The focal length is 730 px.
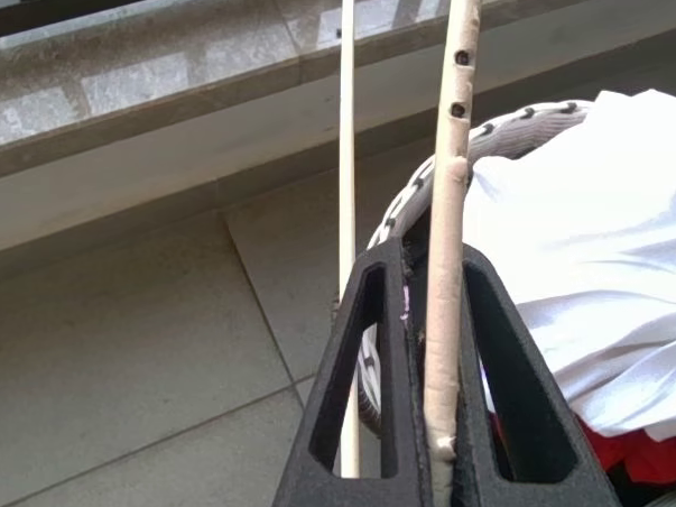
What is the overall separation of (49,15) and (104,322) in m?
0.360

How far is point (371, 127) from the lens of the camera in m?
0.906

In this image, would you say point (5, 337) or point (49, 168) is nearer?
point (49, 168)

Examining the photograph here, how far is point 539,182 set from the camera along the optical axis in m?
0.511

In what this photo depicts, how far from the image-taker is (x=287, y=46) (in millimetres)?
686

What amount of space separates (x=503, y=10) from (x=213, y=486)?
0.590m

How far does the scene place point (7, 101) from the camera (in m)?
0.629

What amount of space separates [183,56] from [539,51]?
17.84 inches

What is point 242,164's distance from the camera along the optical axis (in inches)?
33.52

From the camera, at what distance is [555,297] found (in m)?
0.461

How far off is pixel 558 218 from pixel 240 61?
336 millimetres

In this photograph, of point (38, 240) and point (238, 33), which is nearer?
point (238, 33)

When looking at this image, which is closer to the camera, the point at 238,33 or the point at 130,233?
the point at 238,33

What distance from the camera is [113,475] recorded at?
793 millimetres

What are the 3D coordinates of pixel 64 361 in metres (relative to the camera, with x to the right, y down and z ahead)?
(-0.307, 0.122, 0.825)

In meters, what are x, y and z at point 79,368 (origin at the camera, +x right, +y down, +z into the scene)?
(-0.291, 0.130, 0.826)

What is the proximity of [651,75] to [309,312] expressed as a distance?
0.622 meters

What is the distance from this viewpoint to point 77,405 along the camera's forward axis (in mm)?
812

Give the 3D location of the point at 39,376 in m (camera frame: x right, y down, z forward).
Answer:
(-0.332, 0.137, 0.817)

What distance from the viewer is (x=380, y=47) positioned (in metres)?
0.720

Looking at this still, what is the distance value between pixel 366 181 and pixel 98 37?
1.343 feet
